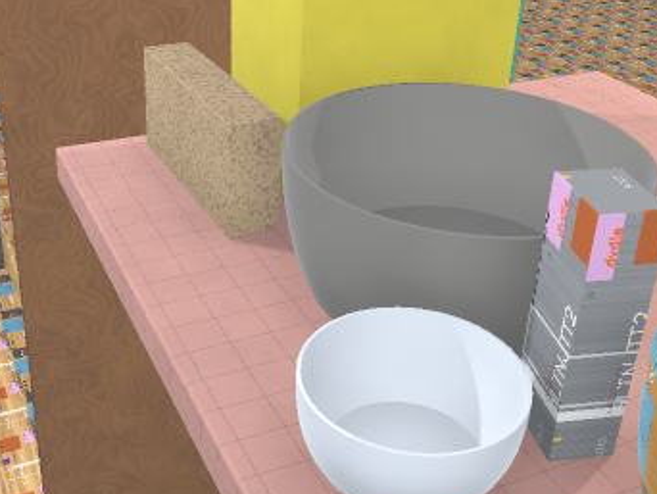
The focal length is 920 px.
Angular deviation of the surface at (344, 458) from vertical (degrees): 5
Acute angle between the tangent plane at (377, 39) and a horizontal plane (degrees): 90
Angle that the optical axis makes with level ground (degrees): 30
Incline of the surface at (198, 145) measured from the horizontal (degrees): 90
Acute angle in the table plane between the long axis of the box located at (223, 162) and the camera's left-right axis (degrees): 61
